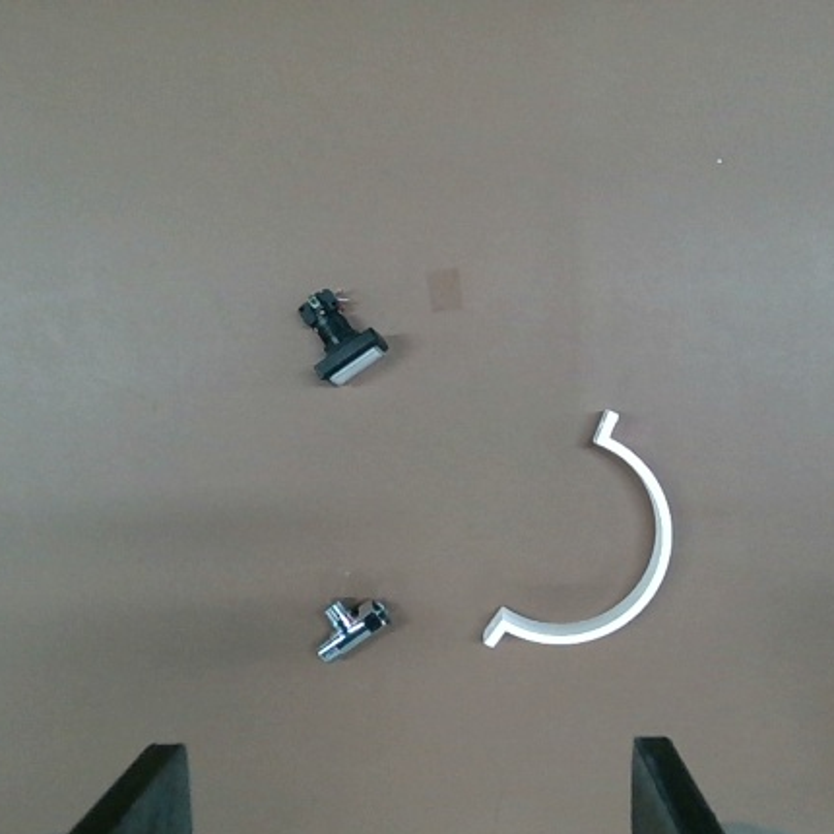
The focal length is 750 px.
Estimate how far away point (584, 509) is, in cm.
55.8
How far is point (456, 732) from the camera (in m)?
0.581
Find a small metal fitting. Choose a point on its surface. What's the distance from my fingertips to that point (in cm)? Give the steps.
Where the fingertips would meet: pixel (414, 758), depth ≈ 16.4 cm
Small metal fitting: pixel (353, 629), depth ≈ 55.9 cm
Forward = object depth - fingertip depth = 55.9 - 16.4 = 39.5 cm
Right of the fingertips ≈ -7.0 cm
Down from the fingertips ≈ 5.3 cm
Straight-line distance = √(forward² + right² + down²) = √(39.5² + (-7.0)² + 5.3²) = 40.5 cm
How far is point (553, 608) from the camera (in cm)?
56.7
